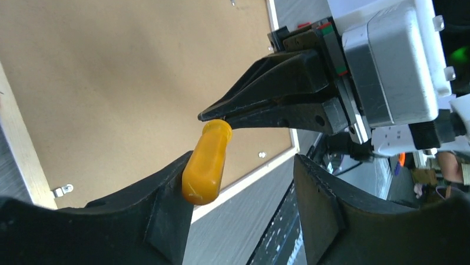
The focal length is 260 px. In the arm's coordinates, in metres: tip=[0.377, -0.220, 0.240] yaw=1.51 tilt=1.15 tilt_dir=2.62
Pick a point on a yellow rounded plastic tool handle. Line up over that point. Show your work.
Yellow rounded plastic tool handle: pixel (202, 176)
Spot straight below the gripper: (118, 150)
Offset right in the picture ≈ -0.042 m, after correcting for the viewing angle (in raw pixels, the point is right of the landing spot)
Offset up in the picture ≈ -0.008 m
Picture right, in the arm's axes = (cos(yaw), sin(yaw)) = (cos(1.51), sin(1.51)) = (0.061, 0.998)
Picture up, in the arm's axes = (-sin(yaw), cos(yaw)) = (-0.998, 0.061)
Move = offset right × picture right + offset up × picture up = -0.042 × (0.061, 0.998) + (-0.008) × (-0.998, 0.061) = (0.005, -0.042) m
Goal = tip + move = (0.377, -0.220) + (0.005, -0.042) = (0.382, -0.262) m
Length of the move = √(0.005² + (-0.042)²) = 0.042 m
Lined up before moving (within 0.02 m)? 0.042 ≥ 0.02, so no
